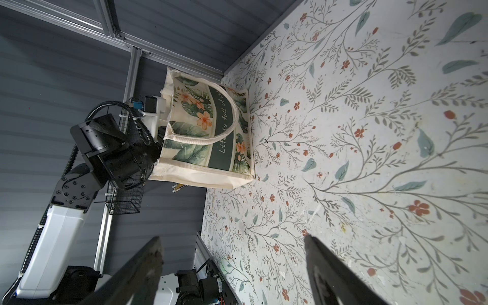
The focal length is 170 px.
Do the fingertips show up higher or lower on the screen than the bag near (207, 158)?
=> lower
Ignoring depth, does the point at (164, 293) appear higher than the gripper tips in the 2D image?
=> no
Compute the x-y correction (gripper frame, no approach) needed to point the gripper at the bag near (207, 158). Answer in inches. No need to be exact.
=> left: 2; down: 5
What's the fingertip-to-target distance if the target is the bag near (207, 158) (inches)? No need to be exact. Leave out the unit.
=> 13
